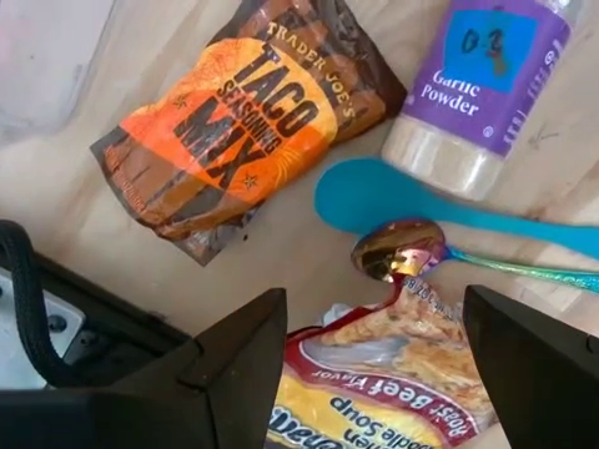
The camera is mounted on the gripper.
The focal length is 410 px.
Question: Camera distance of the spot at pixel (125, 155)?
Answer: ~6.4 in.

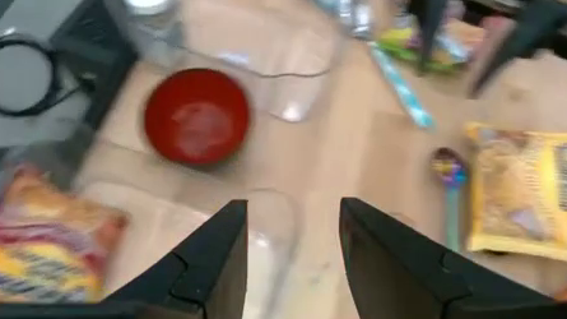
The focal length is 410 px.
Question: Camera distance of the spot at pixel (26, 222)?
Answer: ~12.7 in.

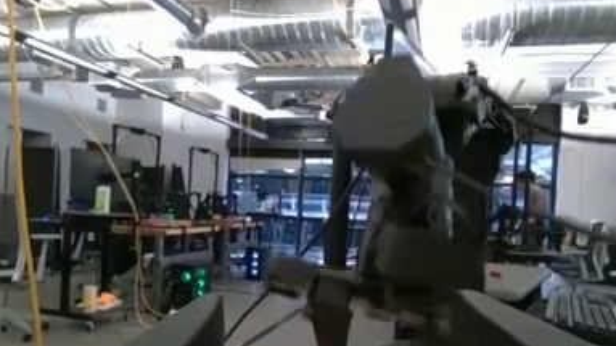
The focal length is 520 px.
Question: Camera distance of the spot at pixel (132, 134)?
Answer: ~212.3 in.

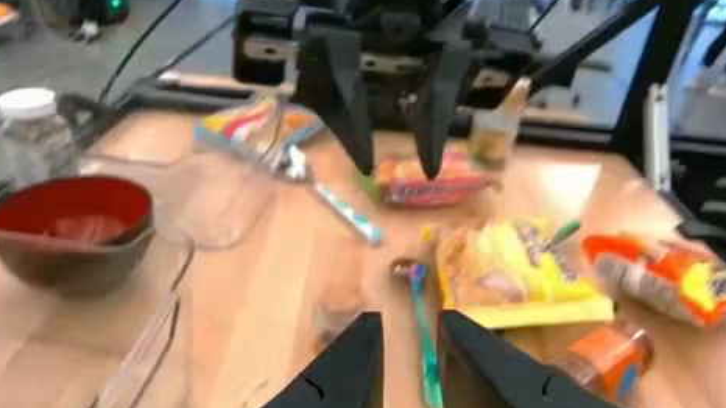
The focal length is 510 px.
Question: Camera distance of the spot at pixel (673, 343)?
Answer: ~15.7 in.

